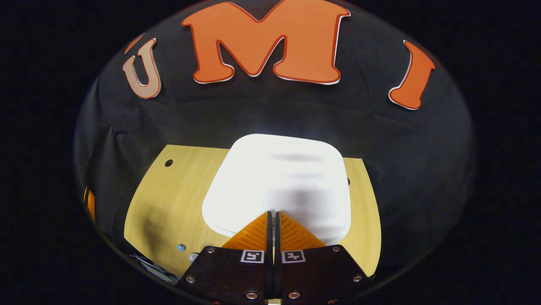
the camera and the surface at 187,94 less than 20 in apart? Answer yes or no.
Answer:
yes
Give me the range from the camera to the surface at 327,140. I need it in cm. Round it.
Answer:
42 cm
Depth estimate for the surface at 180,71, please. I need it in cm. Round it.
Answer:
22 cm
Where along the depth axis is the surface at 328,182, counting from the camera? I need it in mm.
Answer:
193 mm
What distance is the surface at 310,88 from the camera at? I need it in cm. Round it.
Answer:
26 cm
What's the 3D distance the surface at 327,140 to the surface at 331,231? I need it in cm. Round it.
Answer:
35 cm
